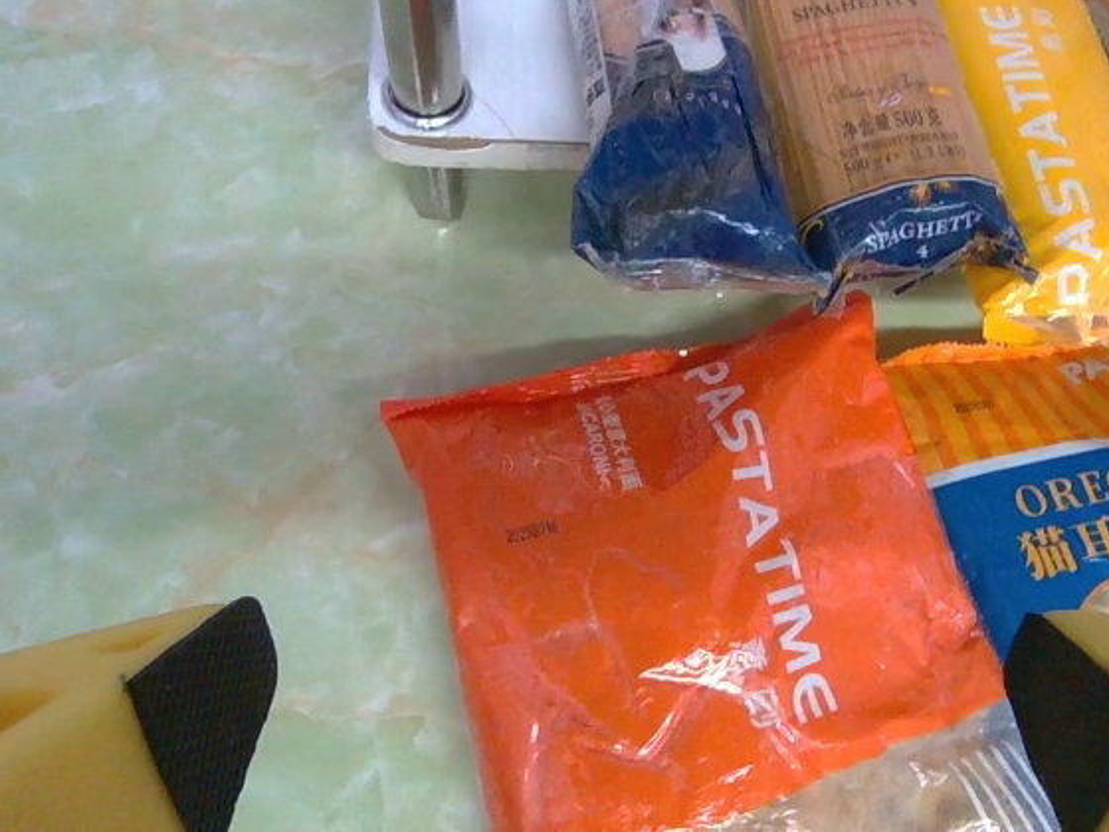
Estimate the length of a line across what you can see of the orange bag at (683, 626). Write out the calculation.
Actual span ≈ 17.1 cm
Edge pixels: (464, 683), (951, 557)
Span in pixels = sqrt((951 - 464)^2 + (683 - 557)^2) = 503 px
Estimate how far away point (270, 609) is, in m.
0.257
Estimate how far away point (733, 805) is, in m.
0.216
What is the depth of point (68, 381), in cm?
27.6
